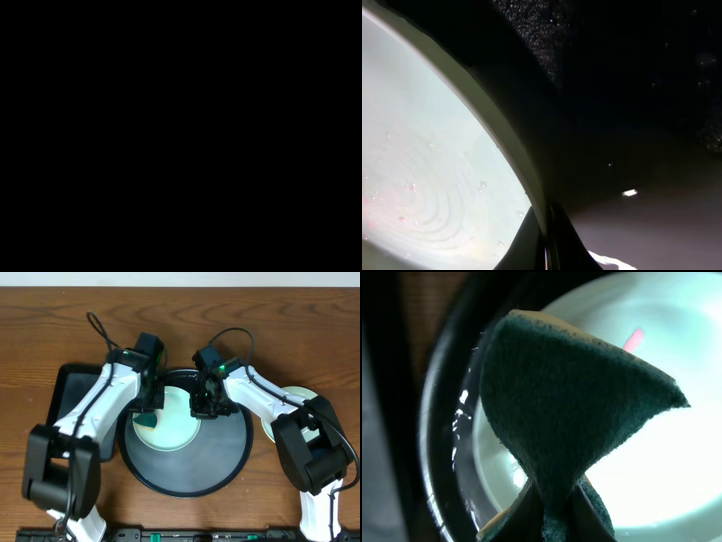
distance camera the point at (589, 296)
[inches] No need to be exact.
5 in.
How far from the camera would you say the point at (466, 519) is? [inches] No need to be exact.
7 in.
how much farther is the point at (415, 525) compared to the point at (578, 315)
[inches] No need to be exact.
3 in.
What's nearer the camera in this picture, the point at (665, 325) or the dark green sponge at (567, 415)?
The dark green sponge at (567, 415).
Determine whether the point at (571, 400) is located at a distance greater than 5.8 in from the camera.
No.
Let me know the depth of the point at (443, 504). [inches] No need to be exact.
7 in.
